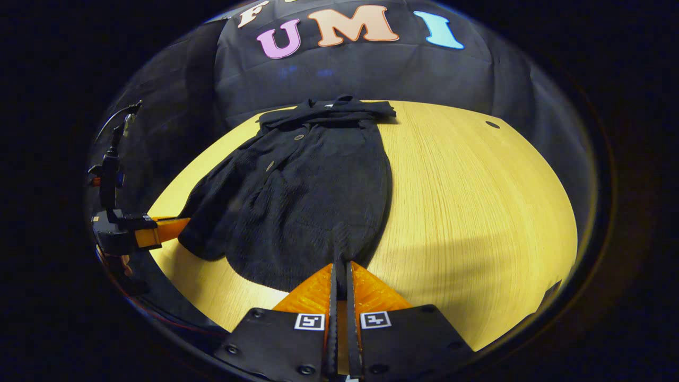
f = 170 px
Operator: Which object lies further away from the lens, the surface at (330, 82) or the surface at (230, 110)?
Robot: the surface at (230, 110)
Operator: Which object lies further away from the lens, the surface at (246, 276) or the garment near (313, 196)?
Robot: the garment near (313, 196)
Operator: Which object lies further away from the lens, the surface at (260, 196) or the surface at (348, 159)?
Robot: the surface at (348, 159)
